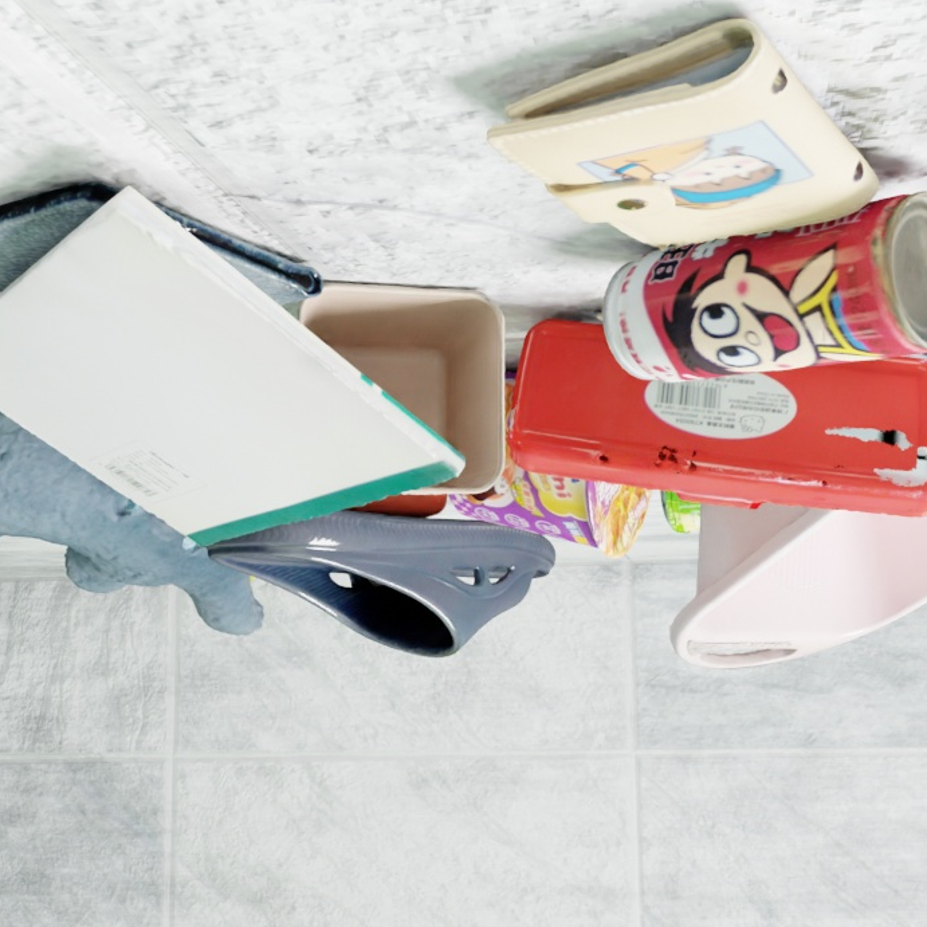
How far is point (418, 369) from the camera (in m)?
0.535
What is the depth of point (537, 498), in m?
0.647
